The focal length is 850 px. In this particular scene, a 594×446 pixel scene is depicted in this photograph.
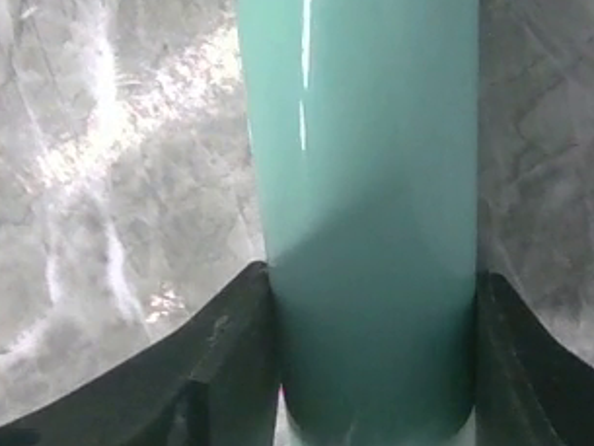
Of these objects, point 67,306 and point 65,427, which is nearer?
point 65,427

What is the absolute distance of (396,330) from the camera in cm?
12.2

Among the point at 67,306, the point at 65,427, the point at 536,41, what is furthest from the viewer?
the point at 67,306

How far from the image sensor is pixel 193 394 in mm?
90

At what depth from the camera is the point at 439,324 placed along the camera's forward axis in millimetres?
124

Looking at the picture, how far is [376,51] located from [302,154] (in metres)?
0.02

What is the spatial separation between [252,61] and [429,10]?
0.03 metres

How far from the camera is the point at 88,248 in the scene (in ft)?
0.58

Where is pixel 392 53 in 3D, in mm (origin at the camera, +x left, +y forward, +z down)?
(-12, 106, -21)

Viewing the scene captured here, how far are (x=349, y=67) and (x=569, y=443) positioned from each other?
0.181 feet

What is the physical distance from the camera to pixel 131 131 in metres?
0.16

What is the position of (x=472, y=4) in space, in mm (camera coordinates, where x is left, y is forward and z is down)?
(-23, 110, -29)

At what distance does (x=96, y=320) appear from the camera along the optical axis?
185 millimetres

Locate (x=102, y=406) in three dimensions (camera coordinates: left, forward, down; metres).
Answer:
(0.019, 0.088, 0.018)

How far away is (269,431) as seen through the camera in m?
0.13

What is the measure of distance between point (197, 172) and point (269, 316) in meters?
0.05

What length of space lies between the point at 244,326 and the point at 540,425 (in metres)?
0.05

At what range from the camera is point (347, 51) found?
10.6cm

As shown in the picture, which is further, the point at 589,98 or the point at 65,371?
the point at 65,371

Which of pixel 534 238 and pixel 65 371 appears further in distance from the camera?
pixel 65 371

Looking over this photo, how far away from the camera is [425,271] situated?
4.69 inches

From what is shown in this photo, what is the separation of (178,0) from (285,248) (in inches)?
2.11

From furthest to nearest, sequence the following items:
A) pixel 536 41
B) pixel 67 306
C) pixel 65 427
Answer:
pixel 67 306 > pixel 536 41 > pixel 65 427
